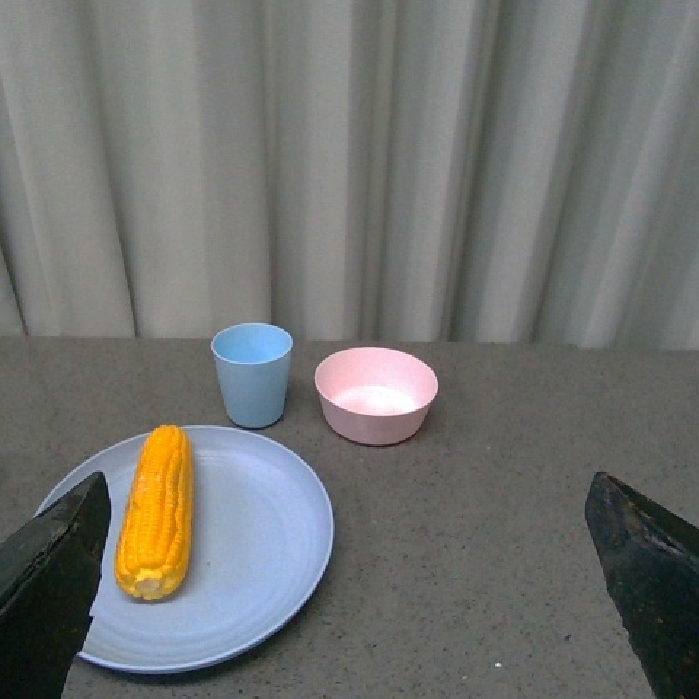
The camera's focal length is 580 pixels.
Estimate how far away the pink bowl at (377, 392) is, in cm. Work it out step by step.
Actual span ≈ 11.2 cm
Opposite edges: (321, 396), (434, 396)
Apparent span = 434 - 321 = 113 px
Depth = focal length × actual span / apparent span = 580 × 11.2 / 113 = 57.5 cm
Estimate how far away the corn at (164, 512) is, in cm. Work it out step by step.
Actual span ≈ 4.6 cm
Opposite edges: (127, 507), (191, 517)
Apparent span = √((191 - 127)² + (517 - 507)²) = 65 px
Depth = focal length × actual span / apparent span = 580 × 4.6 / 65 = 41.0 cm
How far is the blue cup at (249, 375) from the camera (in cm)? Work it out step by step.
Actual span ≈ 6.4 cm
Opposite edges: (219, 375), (287, 375)
Apparent span = 287 - 219 = 68 px
Depth = focal length × actual span / apparent span = 580 × 6.4 / 68 = 54.6 cm
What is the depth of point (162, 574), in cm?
37.6
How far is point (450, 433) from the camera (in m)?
0.564
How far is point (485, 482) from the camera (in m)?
0.503
